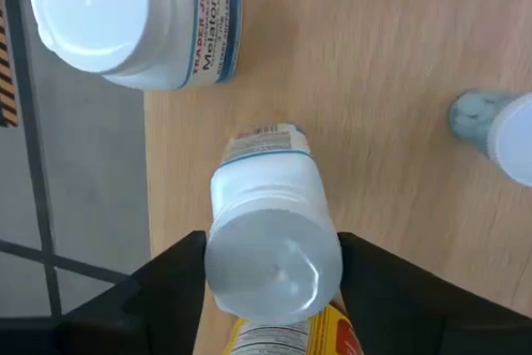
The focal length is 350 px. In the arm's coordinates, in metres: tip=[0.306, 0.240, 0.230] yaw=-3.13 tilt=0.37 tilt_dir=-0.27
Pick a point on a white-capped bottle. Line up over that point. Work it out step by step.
White-capped bottle: at (272, 241)
Spot straight below the gripper: (272, 246)
Error right in the image ≈ 0.004 m
Error up in the image ≈ 0.008 m
Image right, in the arm's axes = (cos(yaw), sin(yaw)) = (cos(-3.13), sin(-3.13)) = (-1.000, -0.012)
Image up, in the arm's axes = (-sin(yaw), cos(yaw)) = (0.012, -1.000)
Move = error right × image right + error up × image up = 0.004 × (-1.000, -0.012) + 0.008 × (0.012, -1.000) = (-0.004, -0.008) m
Goal = tip + move = (0.306, 0.240) + (-0.004, -0.008) = (0.302, 0.232) m
Distance to move = √((-0.004)² + (-0.008)²) = 0.009 m
Lined up before moving (within 0.02 m)? 0.009 < 0.02, so yes
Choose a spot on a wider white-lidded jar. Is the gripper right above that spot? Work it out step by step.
Wider white-lidded jar: at (143, 32)
Spot straight below the gripper: (272, 246)
Error right in the image ≈ -0.032 m
Error up in the image ≈ 0.061 m
Image right, in the arm's axes = (cos(yaw), sin(yaw)) = (cos(-3.13), sin(-3.13)) = (-1.000, -0.012)
Image up, in the arm's axes = (-sin(yaw), cos(yaw)) = (0.012, -1.000)
Move = error right × image right + error up × image up = -0.032 × (-1.000, -0.012) + 0.061 × (0.012, -1.000) = (0.033, -0.061) m
Goal = tip + move = (0.306, 0.240) + (0.033, -0.061) = (0.339, 0.179) m
Distance to move = √(0.033² + (-0.061)²) = 0.069 m
Lined up (within 0.02 m)? 0.069 ≥ 0.02, so no
